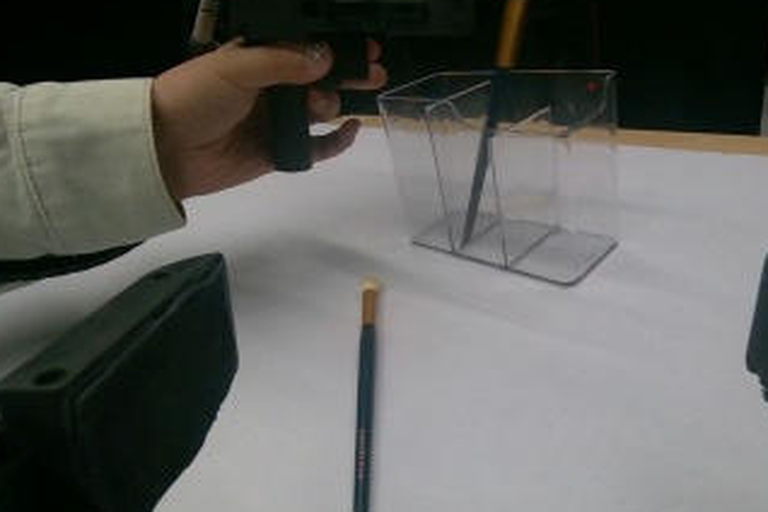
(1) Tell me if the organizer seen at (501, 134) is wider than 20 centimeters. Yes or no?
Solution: No
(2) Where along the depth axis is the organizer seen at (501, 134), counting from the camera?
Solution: Around 26.3 centimeters
